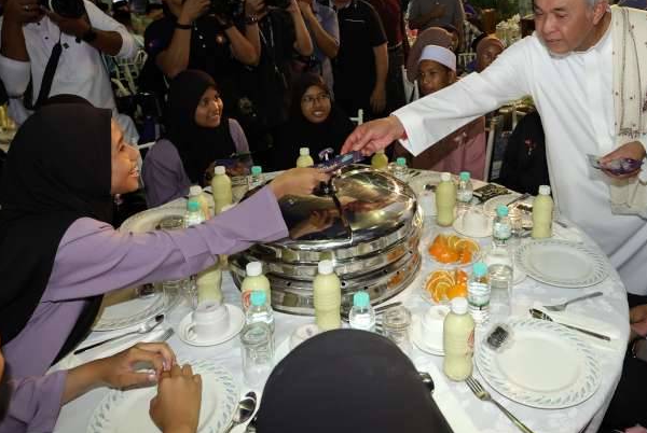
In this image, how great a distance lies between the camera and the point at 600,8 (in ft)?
7.20

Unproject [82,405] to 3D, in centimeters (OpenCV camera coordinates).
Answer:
(-61, 48, 151)

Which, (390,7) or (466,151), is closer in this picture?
(466,151)

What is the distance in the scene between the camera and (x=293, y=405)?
34.1 inches

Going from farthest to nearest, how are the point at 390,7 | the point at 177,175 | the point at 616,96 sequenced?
the point at 390,7, the point at 177,175, the point at 616,96

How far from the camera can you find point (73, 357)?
1698 mm

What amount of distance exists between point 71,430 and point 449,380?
0.93 m

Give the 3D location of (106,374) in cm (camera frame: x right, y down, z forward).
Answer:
(-56, 40, 152)

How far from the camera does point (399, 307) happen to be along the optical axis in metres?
1.69

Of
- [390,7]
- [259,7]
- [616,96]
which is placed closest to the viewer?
[616,96]

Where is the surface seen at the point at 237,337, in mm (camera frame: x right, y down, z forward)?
(-245, 351, 1677)

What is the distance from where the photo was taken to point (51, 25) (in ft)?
11.6

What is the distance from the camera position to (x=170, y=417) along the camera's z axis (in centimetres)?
128

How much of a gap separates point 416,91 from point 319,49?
977mm

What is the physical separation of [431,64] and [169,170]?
1.95 m

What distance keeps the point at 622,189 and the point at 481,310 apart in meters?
1.20

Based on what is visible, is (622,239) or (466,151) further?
(466,151)

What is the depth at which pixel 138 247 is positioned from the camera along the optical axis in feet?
5.50

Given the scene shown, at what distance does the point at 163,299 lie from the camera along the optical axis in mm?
1910

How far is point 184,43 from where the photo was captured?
138 inches

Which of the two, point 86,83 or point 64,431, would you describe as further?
point 86,83

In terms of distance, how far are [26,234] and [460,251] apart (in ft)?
4.59

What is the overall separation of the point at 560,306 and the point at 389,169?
1.30 metres
